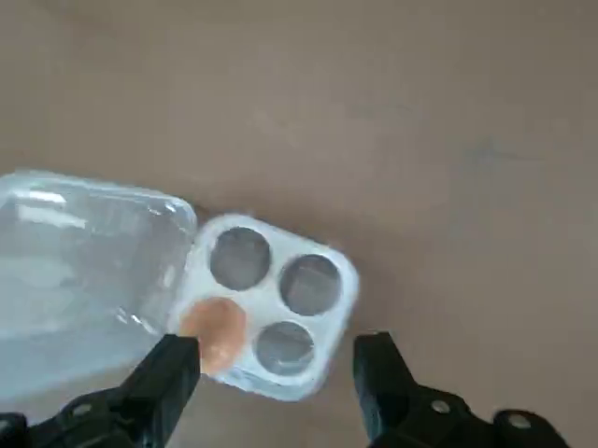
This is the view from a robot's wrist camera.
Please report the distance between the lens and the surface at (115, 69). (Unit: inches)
About 9.2 inches.
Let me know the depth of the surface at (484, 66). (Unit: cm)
Approximately 23.6 centimeters.
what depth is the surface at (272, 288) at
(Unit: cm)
The surface at (272, 288) sits about 22.5 centimeters away.
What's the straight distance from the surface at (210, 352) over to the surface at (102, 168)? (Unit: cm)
Roughly 14.5 centimeters in a straight line.
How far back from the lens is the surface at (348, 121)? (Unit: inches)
Approximately 9.5 inches.
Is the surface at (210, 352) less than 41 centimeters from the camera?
yes
